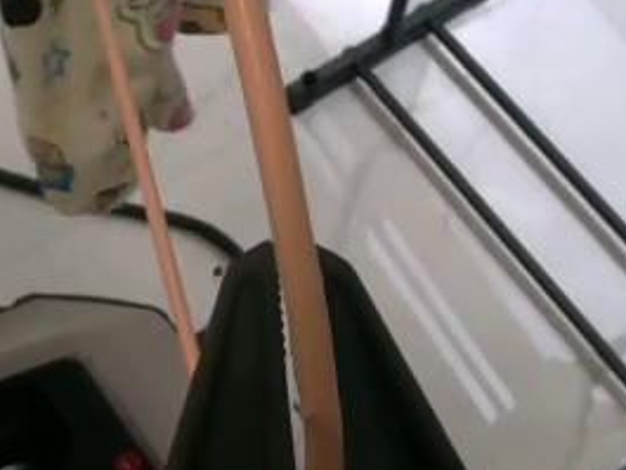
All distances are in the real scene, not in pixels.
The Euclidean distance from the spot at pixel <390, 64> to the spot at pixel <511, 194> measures 27.3 centimetres.
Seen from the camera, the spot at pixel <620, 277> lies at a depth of 110.5 centimetres.
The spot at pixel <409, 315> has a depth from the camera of 108.0 centimetres.
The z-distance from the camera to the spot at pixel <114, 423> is 78.4 centimetres.
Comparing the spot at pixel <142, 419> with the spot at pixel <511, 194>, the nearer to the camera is the spot at pixel <142, 419>.
